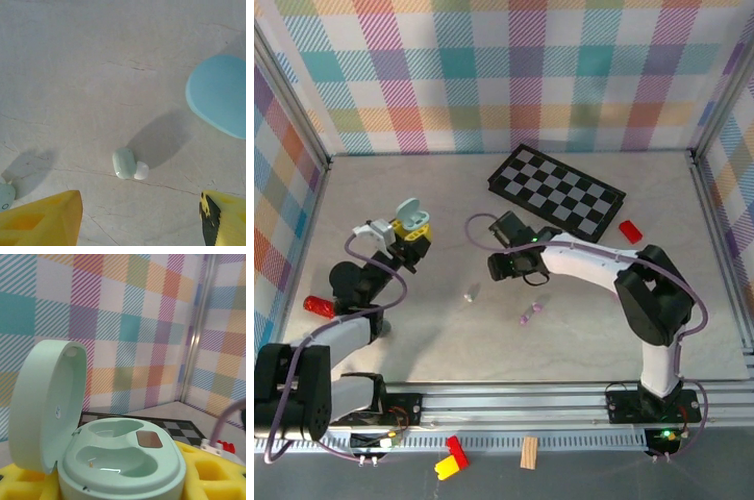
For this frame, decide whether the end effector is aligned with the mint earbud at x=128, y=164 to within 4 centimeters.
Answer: yes
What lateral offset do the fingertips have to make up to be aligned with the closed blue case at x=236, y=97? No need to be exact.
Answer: right: 6 centimeters
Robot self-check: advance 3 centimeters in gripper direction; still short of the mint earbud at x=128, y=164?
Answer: yes
